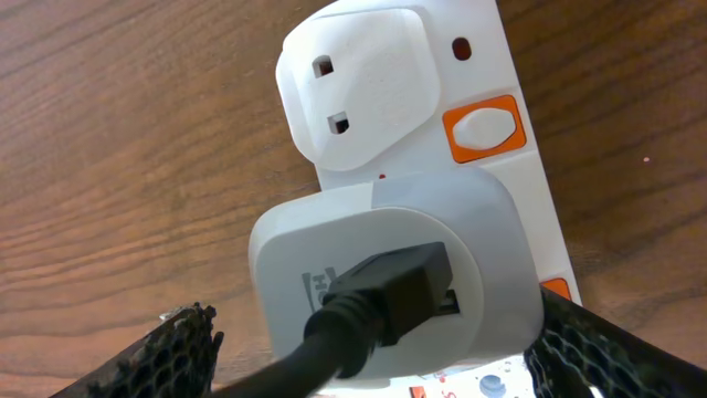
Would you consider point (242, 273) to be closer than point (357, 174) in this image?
No

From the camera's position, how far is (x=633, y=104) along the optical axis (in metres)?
0.11

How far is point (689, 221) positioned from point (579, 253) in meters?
0.03

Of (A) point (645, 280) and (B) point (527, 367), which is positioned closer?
(B) point (527, 367)

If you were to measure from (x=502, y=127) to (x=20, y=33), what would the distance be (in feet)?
0.81

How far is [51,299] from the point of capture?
20.1cm

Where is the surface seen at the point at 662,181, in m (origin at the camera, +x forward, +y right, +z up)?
(0.107, 0.095, 0.005)

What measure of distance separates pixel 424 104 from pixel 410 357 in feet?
0.21

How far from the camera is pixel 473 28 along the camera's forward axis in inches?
3.91

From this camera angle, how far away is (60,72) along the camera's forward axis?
0.606 feet

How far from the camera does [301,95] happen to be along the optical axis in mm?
108

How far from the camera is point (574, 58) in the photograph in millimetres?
112

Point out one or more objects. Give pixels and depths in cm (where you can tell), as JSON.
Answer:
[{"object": "orange switch", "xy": [484, 131], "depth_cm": 10.0}, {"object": "grey plug block", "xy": [386, 265]}]

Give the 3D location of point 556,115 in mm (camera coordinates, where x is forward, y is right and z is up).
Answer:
(115, 67, 26)

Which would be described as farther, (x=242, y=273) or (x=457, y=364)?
(x=242, y=273)

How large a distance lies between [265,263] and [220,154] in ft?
0.28

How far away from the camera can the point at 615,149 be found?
0.362ft

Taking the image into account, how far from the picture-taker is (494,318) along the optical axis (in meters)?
0.07
